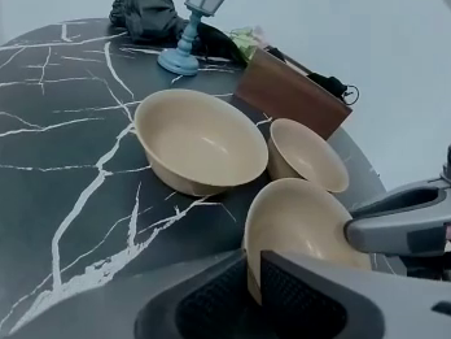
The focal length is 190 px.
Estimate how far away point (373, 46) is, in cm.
55.6
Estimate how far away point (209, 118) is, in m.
0.205
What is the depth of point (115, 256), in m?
0.104
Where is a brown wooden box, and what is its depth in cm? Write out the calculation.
Position in the image: (274, 87)
Edges: (245, 72), (340, 124)
Size in pixels = sqrt((340 - 245)**2 + (124 - 72)**2) = 108 px
Real size ~ 19.4 cm
Distance from the camera = focal length * real size / size in pixels = 190 * 19.4 / 108 = 34.1 cm
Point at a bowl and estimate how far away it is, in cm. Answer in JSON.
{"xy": [201, 147], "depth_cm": 19.9}
